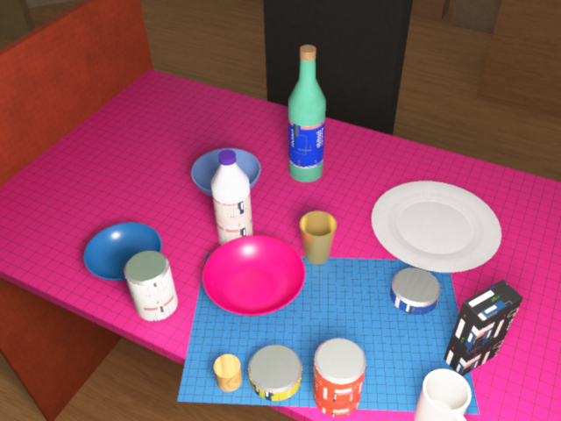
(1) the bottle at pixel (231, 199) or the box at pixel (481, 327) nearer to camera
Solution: Pretty sure it's the box.
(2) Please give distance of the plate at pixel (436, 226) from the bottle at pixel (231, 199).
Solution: About 42.3 centimeters apart.
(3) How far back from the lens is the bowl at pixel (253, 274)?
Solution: The camera is 105.7 centimeters from the bowl at pixel (253, 274).
